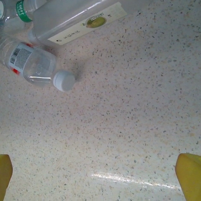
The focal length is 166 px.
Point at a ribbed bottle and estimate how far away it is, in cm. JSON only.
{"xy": [33, 66], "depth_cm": 26.1}
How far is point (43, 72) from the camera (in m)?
0.26
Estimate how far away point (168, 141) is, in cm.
20.5
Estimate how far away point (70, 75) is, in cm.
25.3
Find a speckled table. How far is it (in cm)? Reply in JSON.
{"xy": [145, 104], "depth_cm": 22.1}
